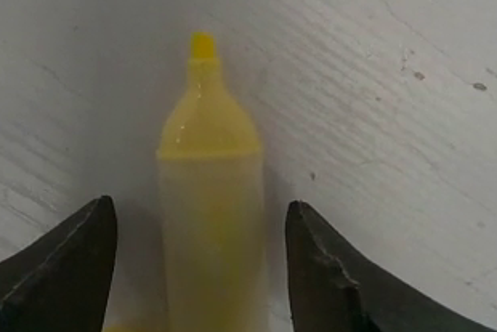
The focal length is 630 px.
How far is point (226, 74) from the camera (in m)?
0.144
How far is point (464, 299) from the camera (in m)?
0.160
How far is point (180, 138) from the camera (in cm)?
13.7
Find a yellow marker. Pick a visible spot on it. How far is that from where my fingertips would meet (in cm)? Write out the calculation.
Where the fingertips would meet: pixel (199, 214), depth: about 14.9 cm
Yellow marker: pixel (210, 151), depth: about 13.6 cm
Forward = object depth - fingertip depth = 13.6 - 14.9 = -1.3 cm
Right of the fingertips: about 0.3 cm
Down from the fingertips: about -1.5 cm
Total distance = sqrt(forward^2 + right^2 + down^2) = sqrt((-1.3)^2 + 0.3^2 + (-1.5)^2) = 2.0 cm
